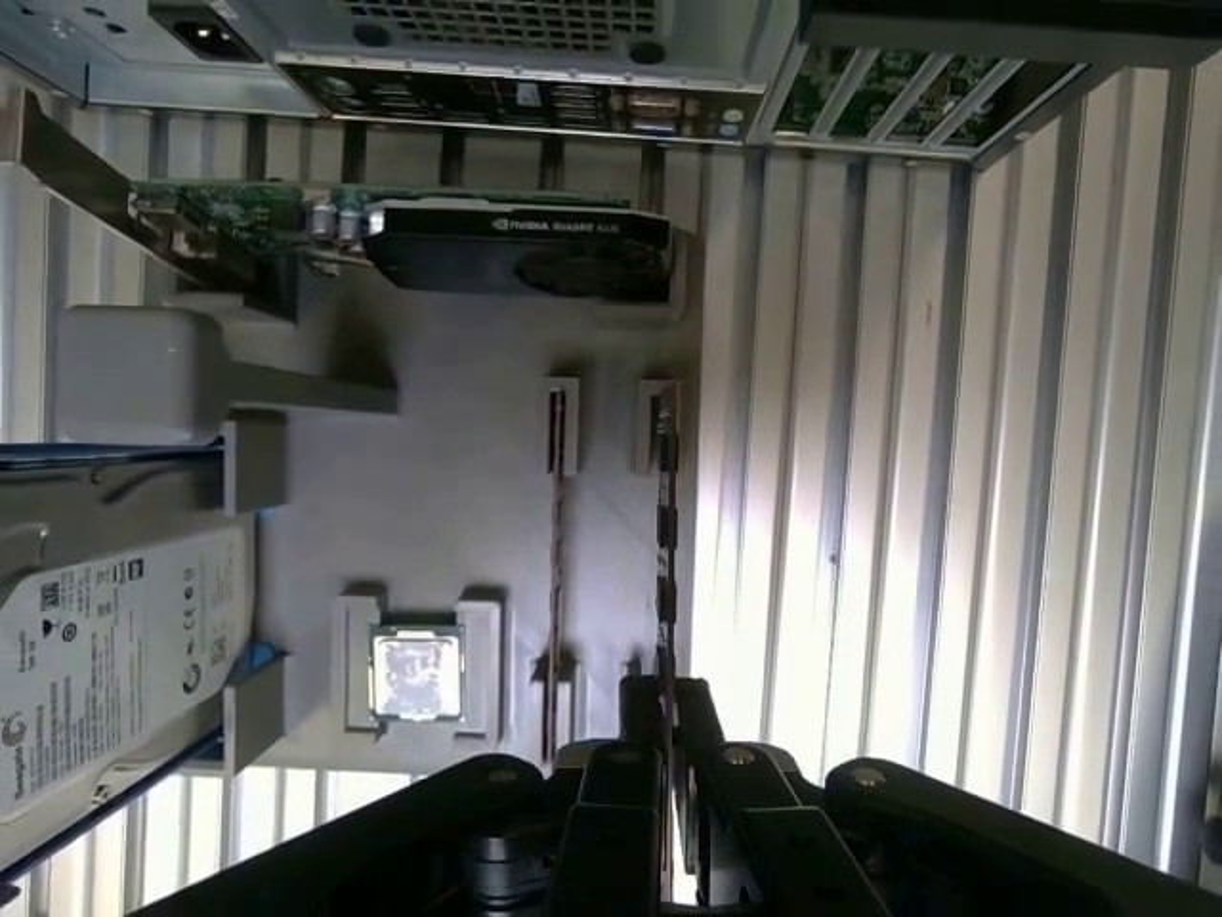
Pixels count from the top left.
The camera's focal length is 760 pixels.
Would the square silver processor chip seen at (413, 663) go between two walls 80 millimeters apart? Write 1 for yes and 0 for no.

1

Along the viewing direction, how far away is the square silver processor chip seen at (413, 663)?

286 millimeters

